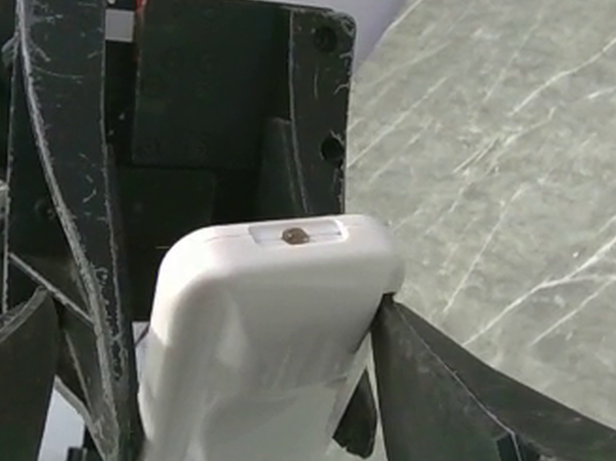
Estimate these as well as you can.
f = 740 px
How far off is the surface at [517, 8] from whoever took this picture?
Approx. 23.2 inches
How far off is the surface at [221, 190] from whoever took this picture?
Approx. 8.8 inches
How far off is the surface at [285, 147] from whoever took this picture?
Approx. 8.0 inches
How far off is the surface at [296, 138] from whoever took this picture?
Approx. 8.0 inches
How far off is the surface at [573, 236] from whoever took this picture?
Approx. 17.7 inches
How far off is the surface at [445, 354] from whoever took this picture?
Approx. 4.4 inches
